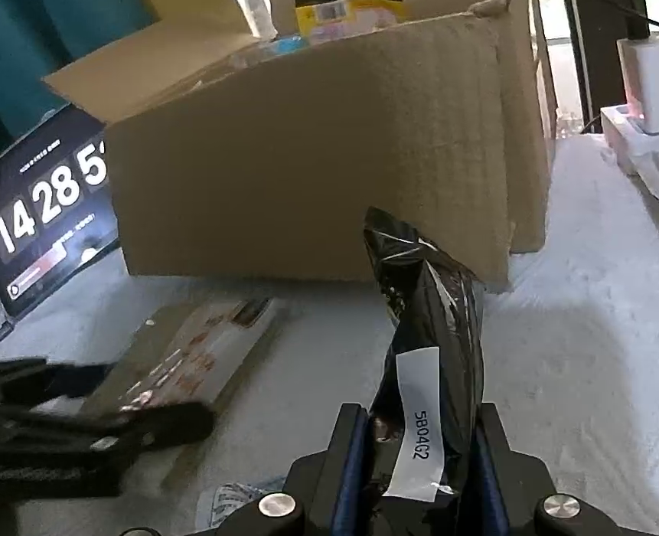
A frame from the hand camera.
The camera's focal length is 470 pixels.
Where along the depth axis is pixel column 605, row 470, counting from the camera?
The camera is 12.3 centimetres from pixel column 605, row 470.
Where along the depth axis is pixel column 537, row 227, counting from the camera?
The camera is 21.7 centimetres from pixel column 537, row 227.
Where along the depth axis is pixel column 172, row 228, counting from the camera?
The camera is 28.0 centimetres from pixel column 172, row 228.
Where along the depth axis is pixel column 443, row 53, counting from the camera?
The camera is 17.0 centimetres from pixel column 443, row 53.
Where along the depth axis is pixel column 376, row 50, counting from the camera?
The camera is 18.2 centimetres from pixel column 376, row 50.
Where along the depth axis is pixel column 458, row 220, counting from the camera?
The camera is 18.9 centimetres from pixel column 458, row 220.
